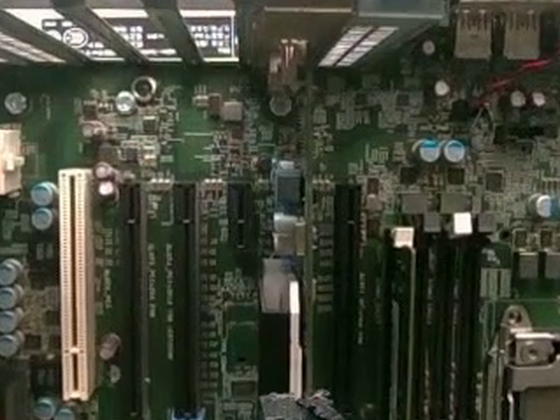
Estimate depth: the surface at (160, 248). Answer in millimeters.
265
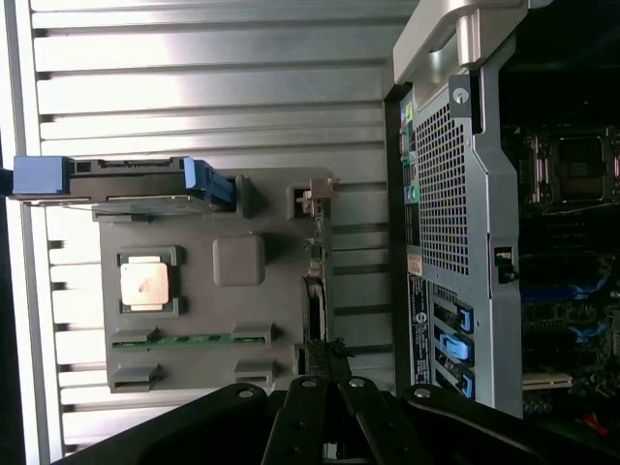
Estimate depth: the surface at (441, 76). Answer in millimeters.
248
